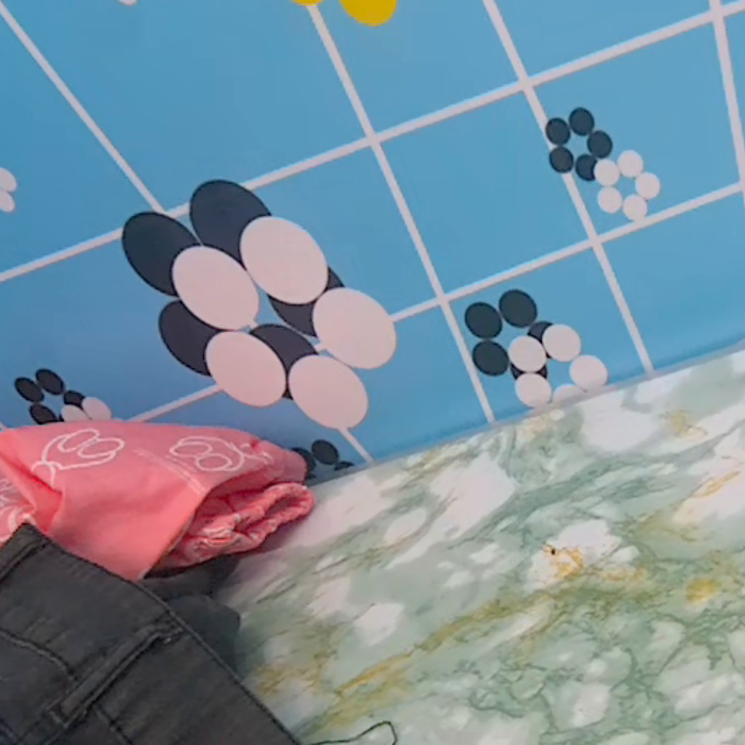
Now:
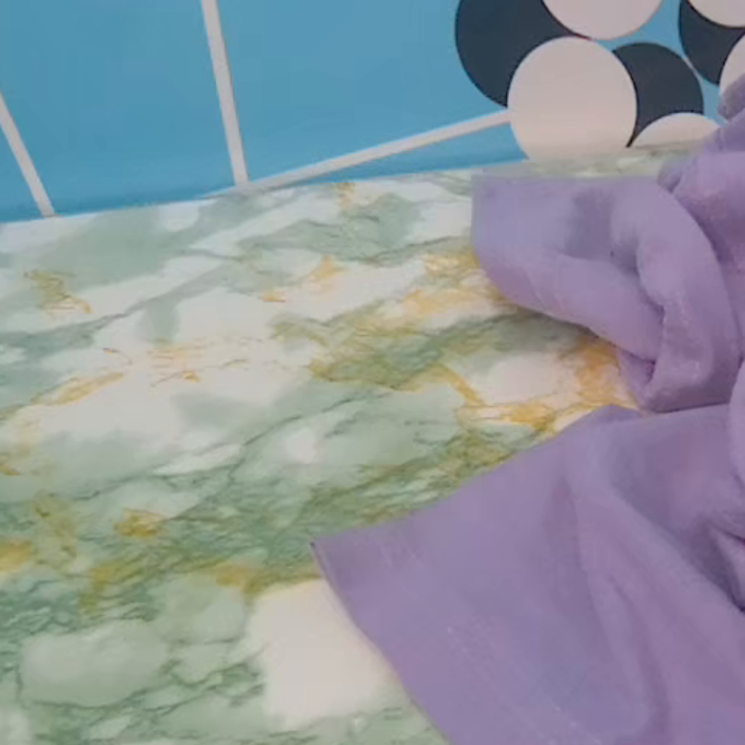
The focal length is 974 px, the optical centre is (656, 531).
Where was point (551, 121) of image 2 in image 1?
out of view
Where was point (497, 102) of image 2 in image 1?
out of view
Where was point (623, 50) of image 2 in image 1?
out of view
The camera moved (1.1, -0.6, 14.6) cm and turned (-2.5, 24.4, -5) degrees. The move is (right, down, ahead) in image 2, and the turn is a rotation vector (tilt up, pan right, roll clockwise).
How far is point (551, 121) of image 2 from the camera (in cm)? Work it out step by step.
Same point in image 1: out of view, so can't triangulate
Estimated depth ≈ 42.3 cm
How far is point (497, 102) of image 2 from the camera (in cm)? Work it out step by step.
Same point in image 1: out of view, so can't triangulate
Estimated depth ≈ 41.5 cm
